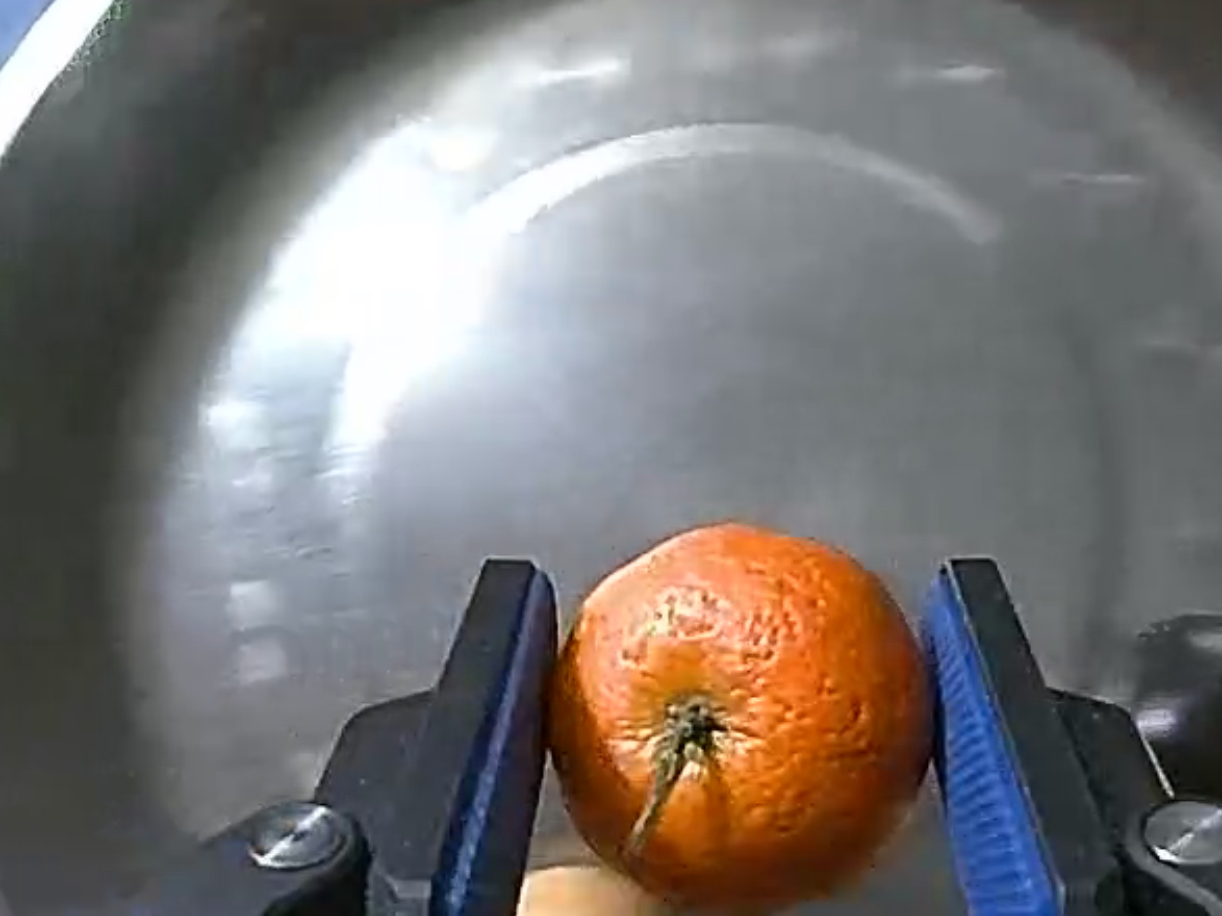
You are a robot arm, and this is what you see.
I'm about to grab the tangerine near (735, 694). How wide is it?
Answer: My estimate is 3.4 centimeters.
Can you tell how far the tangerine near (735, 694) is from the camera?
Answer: The tangerine near (735, 694) sits about 10.5 centimeters away.
